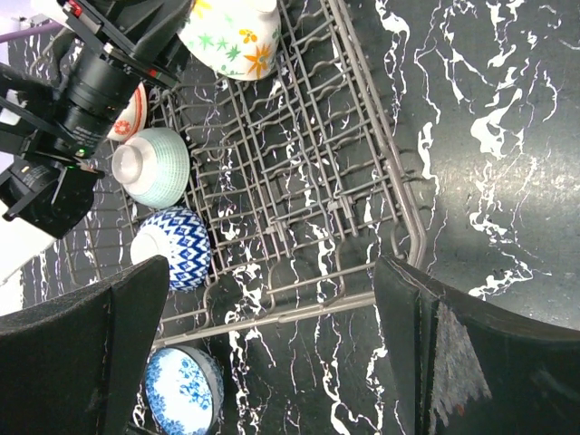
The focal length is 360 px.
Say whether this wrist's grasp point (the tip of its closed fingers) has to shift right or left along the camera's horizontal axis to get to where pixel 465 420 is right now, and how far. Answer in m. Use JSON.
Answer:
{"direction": "right", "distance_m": 0.048}

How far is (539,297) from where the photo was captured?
0.966 ft

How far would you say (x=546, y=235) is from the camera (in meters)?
0.290

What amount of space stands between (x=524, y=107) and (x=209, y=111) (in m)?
0.348

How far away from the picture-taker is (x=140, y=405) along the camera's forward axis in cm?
56.3

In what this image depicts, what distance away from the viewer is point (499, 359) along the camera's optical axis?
2.58 inches

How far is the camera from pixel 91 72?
32.5 centimetres

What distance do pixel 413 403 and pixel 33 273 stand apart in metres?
0.823

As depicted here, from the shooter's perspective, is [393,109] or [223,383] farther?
[223,383]

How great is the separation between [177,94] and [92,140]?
0.552 ft

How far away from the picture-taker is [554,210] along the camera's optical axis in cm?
28.7

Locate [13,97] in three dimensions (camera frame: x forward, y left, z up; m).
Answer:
(0.295, 0.232, 0.103)

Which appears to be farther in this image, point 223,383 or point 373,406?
point 223,383

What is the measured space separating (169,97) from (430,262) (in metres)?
0.402

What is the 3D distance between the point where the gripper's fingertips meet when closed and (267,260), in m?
0.282

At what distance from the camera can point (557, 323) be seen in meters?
0.289

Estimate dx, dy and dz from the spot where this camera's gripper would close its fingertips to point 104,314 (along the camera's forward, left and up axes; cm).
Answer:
(-5.5, 4.1, -0.8)

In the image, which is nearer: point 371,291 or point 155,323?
point 155,323

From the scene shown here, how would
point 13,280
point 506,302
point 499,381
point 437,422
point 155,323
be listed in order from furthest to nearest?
1. point 13,280
2. point 506,302
3. point 155,323
4. point 437,422
5. point 499,381

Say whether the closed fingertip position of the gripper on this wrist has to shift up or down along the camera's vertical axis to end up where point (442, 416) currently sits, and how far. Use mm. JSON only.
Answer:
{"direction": "down", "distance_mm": 32}

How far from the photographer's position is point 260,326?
0.438 metres

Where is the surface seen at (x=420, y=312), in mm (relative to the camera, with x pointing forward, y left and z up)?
(102, -37, -26)

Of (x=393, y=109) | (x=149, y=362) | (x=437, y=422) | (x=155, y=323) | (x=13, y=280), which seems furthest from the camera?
(x=13, y=280)

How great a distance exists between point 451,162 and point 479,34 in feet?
0.368

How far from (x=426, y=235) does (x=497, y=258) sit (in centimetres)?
6.3

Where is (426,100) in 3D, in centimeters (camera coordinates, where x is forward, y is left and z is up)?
(33.2, -12.7, 11.3)

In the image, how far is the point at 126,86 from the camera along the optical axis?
0.344 meters
